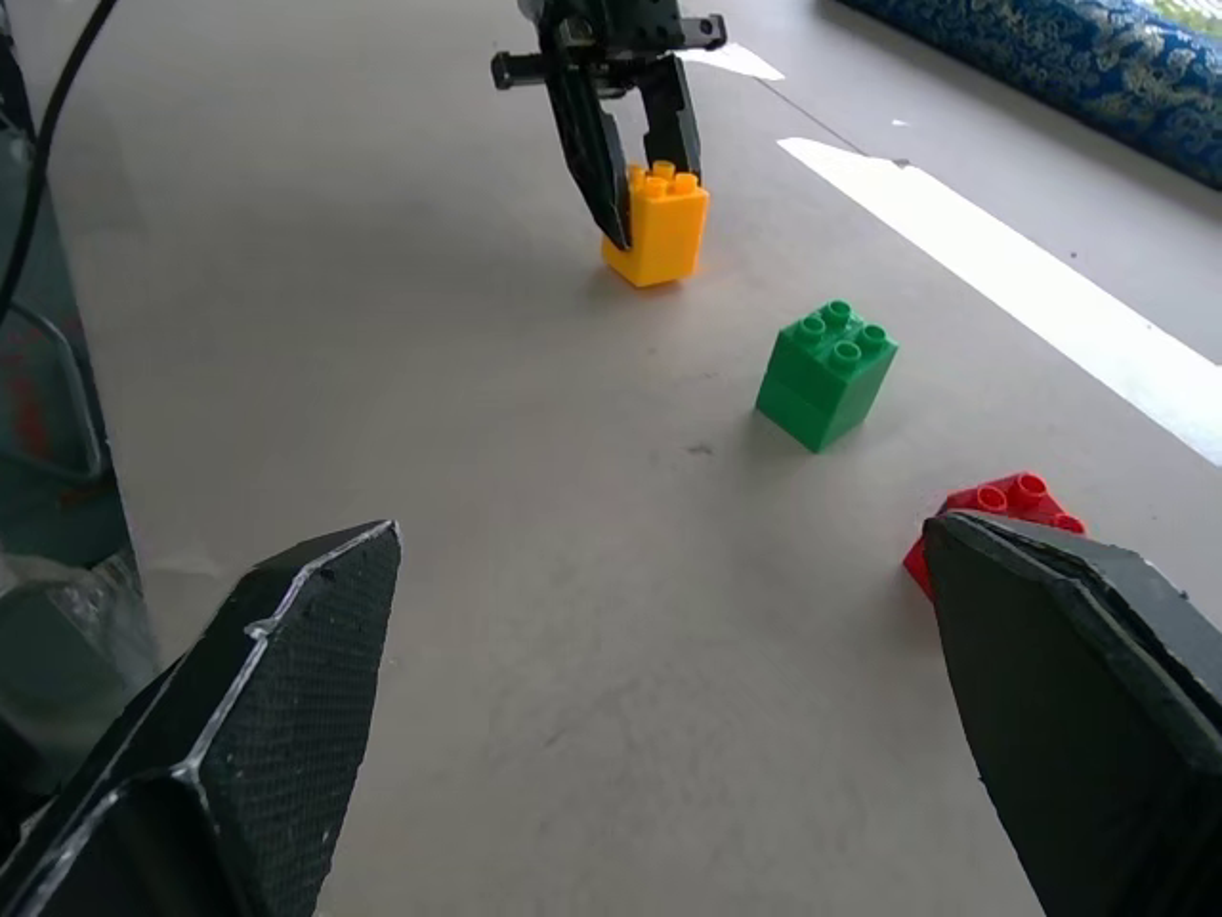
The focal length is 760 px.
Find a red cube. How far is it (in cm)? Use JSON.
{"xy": [1024, 497], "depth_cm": 20.9}
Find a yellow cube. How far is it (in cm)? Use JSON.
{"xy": [653, 218], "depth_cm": 29.7}
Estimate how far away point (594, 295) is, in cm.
31.5
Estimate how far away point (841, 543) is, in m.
0.241
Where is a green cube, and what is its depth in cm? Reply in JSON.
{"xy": [825, 375], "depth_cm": 25.1}
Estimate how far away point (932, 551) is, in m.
0.097
